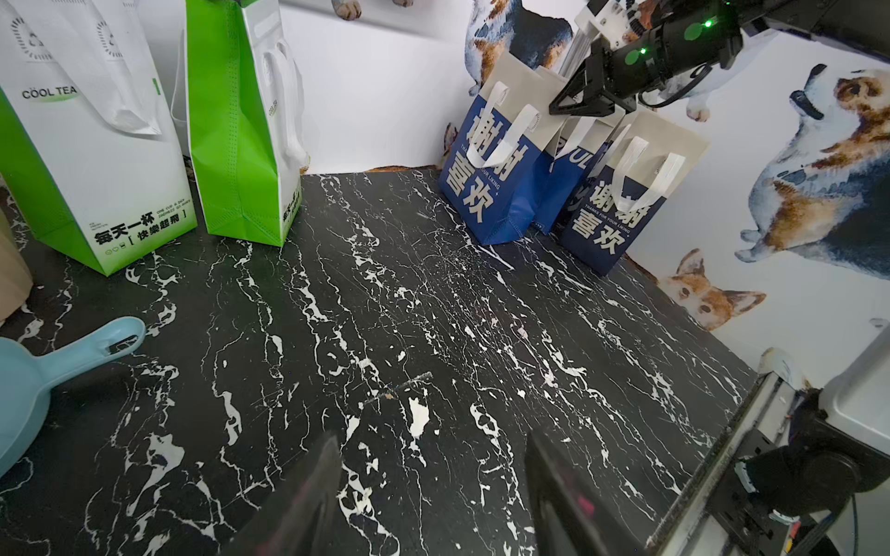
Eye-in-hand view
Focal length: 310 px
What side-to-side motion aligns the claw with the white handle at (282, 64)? left: 16.3 cm
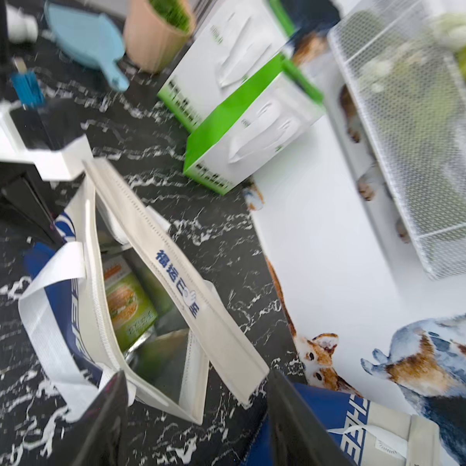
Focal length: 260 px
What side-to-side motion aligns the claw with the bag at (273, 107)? right: 11.7 cm
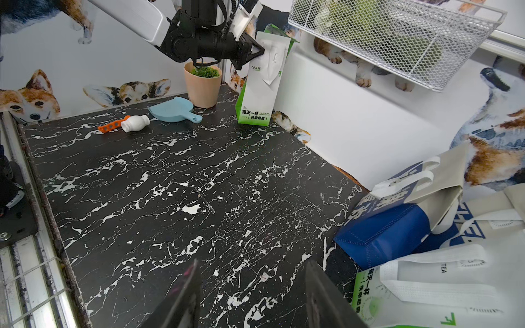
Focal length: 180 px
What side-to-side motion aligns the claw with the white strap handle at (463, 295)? right: 24.2 cm
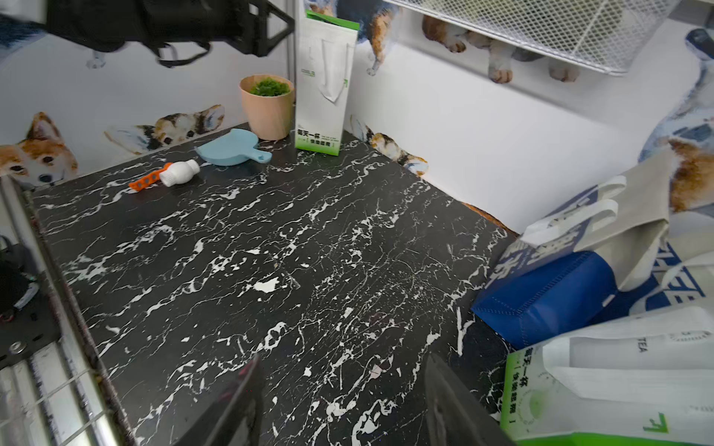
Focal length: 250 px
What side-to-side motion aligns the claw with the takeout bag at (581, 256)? right: 27.5 cm
